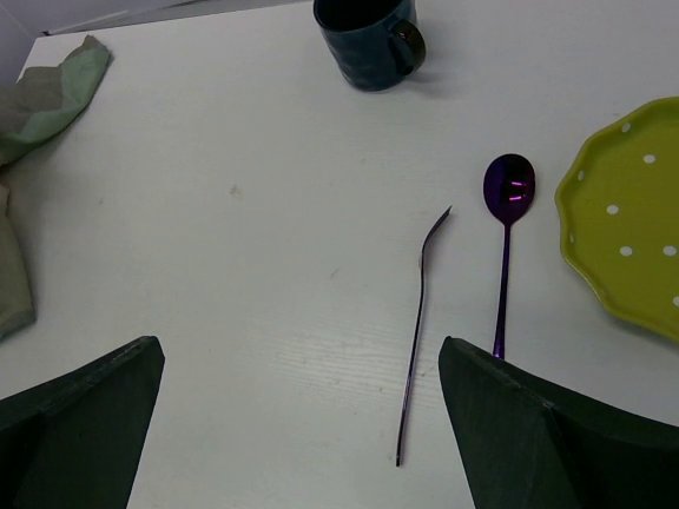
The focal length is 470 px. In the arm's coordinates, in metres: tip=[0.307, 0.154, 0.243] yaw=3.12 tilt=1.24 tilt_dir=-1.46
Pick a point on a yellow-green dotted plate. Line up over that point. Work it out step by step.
Yellow-green dotted plate: pixel (626, 225)
Spot straight below the gripper: (415, 410)
Gap right in the image ~ 0.166 m
Gap up in the image ~ 0.126 m
Image right, in the arm's axes = (cos(yaw), sin(yaw)) = (cos(3.12), sin(3.12)) = (-1.000, 0.022)
Image up, in the arm's axes = (-sin(yaw), cos(yaw)) = (-0.022, -1.000)
Move = gap right * image right + gap up * image up = 0.166 * (-1.000, 0.022) + 0.126 * (-0.022, -1.000) = (-0.169, -0.122) m
New position = tip + move = (0.307, 0.154) + (-0.169, -0.122) = (0.138, 0.032) m
Length of the move = sqrt((-0.169)**2 + (-0.122)**2) = 0.208 m
Lined up to begin with (within 0.02 m)? 0.208 >= 0.02, so no
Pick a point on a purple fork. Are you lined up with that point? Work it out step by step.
Purple fork: pixel (416, 335)
Spot straight below the gripper: (415, 410)
Gap right in the image ~ 0.007 m
Gap up in the image ~ 0.059 m
Image right, in the arm's axes = (cos(yaw), sin(yaw)) = (cos(3.12), sin(3.12)) = (-1.000, 0.022)
Image up, in the arm's axes = (-sin(yaw), cos(yaw)) = (-0.022, -1.000)
Move = gap right * image right + gap up * image up = 0.007 * (-1.000, 0.022) + 0.059 * (-0.022, -1.000) = (-0.008, -0.059) m
New position = tip + move = (0.307, 0.154) + (-0.008, -0.059) = (0.299, 0.095) m
Length of the move = sqrt((-0.008)**2 + (-0.059)**2) = 0.060 m
Lined up (within 0.02 m)? 0.060 >= 0.02, so no
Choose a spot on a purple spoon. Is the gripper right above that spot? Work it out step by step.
Purple spoon: pixel (505, 236)
Spot straight below the gripper: (415, 410)
Gap right in the image ~ 0.084 m
Gap up in the image ~ 0.133 m
Image right, in the arm's axes = (cos(yaw), sin(yaw)) = (cos(3.12), sin(3.12)) = (-1.000, 0.022)
Image up, in the arm's axes = (-sin(yaw), cos(yaw)) = (-0.022, -1.000)
Move = gap right * image right + gap up * image up = 0.084 * (-1.000, 0.022) + 0.133 * (-0.022, -1.000) = (-0.087, -0.131) m
New position = tip + move = (0.307, 0.154) + (-0.087, -0.131) = (0.220, 0.023) m
Length of the move = sqrt((-0.087)**2 + (-0.131)**2) = 0.157 m
Lined up (within 0.02 m)? 0.157 >= 0.02, so no
